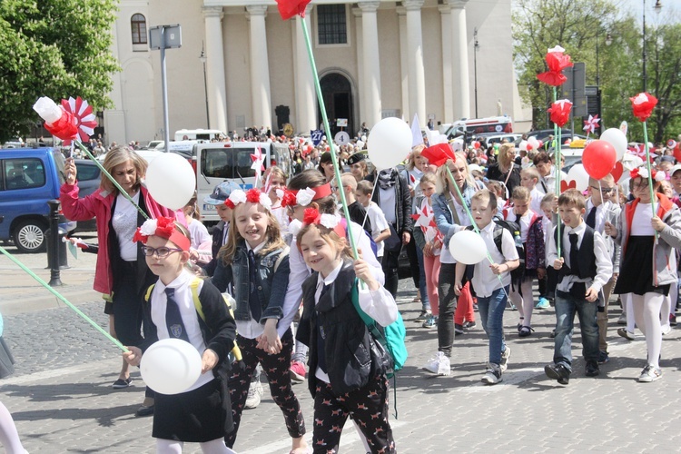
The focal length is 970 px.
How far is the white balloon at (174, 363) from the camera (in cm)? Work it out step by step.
Edges: (139, 366), (202, 366)
Physical span ≈ 26.8 cm
Apparent span = 202 - 139 = 63 px
Distance = focal length × physical span / apparent span = 970 × 26.8 / 63 = 412.6 cm
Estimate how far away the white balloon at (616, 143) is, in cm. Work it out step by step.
Edges: (602, 133), (622, 158)
Physical span ≈ 31.4 cm
Apparent span = √((622 - 602)² + (158 - 133)²) = 32 px
Distance = focal length × physical span / apparent span = 970 × 31.4 / 32 = 951.8 cm
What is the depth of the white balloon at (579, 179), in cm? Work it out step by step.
Edges: (570, 168), (587, 187)
Physical span ≈ 27.0 cm
Apparent span = √((587 - 570)² + (187 - 168)²) = 25 px
Distance = focal length × physical span / apparent span = 970 × 27.0 / 25 = 1047.6 cm
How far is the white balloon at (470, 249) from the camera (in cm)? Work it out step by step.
Edges: (448, 247), (486, 247)
Physical span ≈ 27.2 cm
Apparent span = 486 - 448 = 38 px
Distance = focal length × physical span / apparent span = 970 × 27.2 / 38 = 694.3 cm
